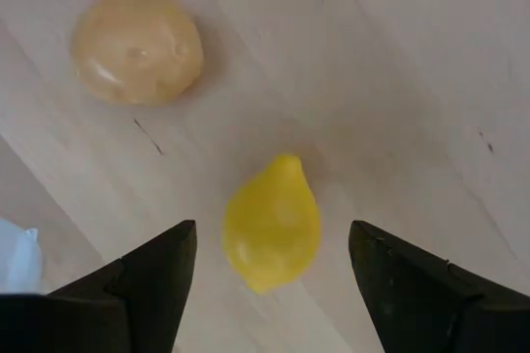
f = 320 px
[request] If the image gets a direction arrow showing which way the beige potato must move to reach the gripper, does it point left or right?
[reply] Right.
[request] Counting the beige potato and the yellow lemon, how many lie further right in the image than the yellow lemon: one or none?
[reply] None.
